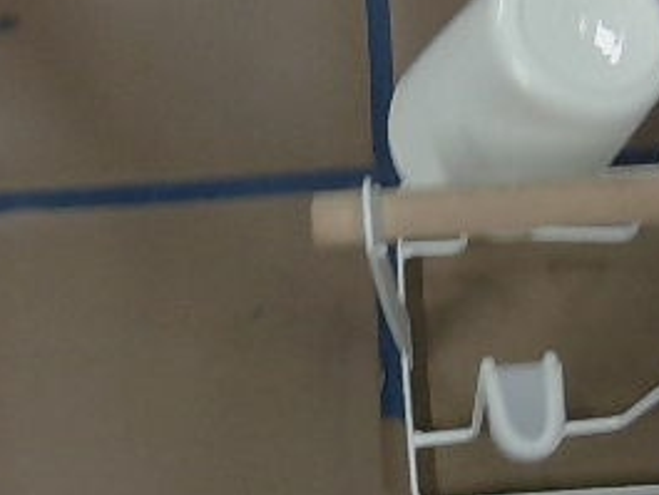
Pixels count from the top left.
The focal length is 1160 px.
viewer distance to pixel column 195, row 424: 18.5 in
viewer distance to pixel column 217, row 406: 18.6 in
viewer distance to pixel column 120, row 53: 20.5 in
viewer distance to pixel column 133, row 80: 20.3 in
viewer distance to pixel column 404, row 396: 17.9 in
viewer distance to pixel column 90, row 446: 18.7 in
